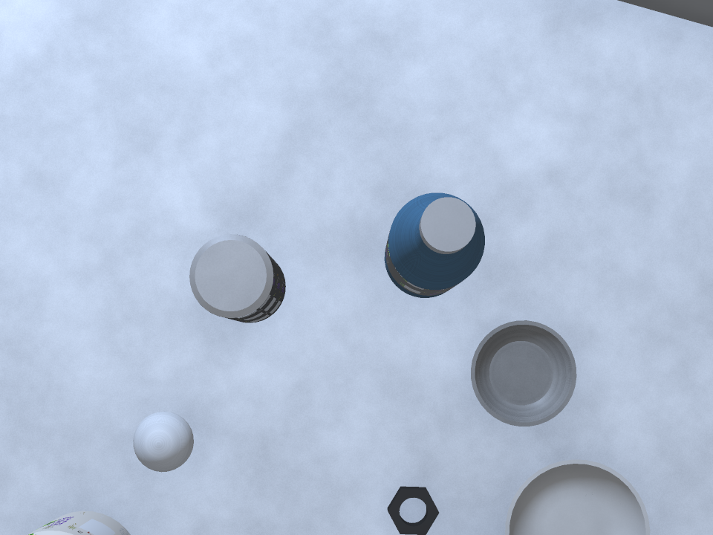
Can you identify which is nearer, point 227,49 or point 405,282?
point 405,282

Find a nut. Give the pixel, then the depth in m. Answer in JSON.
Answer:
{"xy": [420, 524], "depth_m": 0.849}

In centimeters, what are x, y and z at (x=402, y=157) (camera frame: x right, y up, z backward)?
(3.5, 8.2, -88.5)

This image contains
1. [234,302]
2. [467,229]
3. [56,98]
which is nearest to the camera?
[467,229]

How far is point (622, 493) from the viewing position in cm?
85.3

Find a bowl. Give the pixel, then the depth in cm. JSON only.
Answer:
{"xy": [523, 373], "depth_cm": 87.0}

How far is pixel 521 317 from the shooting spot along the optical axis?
87.7cm

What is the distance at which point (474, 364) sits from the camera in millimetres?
858

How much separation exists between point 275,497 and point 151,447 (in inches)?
4.01

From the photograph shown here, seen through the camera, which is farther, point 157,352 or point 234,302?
point 157,352

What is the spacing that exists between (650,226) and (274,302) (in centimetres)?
28.7

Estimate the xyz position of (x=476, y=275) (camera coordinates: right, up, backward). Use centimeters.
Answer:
(8.9, -0.6, -87.9)

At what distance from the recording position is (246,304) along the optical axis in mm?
744

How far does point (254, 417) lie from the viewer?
0.872 metres

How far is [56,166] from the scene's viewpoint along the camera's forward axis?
885 mm

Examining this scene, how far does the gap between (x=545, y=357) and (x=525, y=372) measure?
0.060 ft

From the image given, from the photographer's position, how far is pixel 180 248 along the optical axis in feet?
2.890

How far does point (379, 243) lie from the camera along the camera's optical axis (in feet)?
2.890

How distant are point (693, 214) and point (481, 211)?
15.7 centimetres
